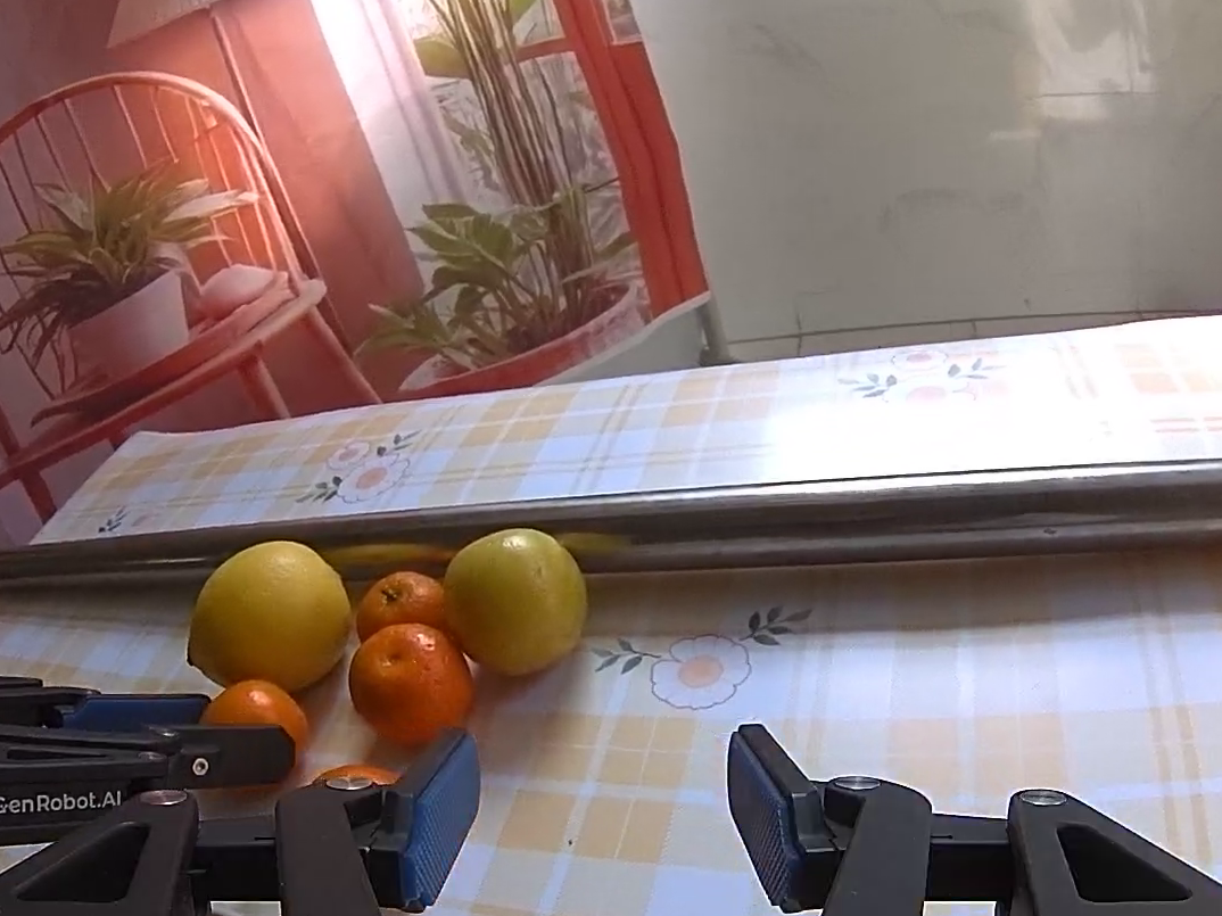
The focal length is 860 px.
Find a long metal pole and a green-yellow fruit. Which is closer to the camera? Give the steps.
Long metal pole: at (1093, 506), depth ≈ 22.8 cm
Green-yellow fruit: at (512, 584), depth ≈ 25.7 cm
Compare the depths: 22.8 < 25.7
Closer to the camera: long metal pole
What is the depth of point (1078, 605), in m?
0.227
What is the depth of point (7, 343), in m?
0.752
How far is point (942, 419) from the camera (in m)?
0.320
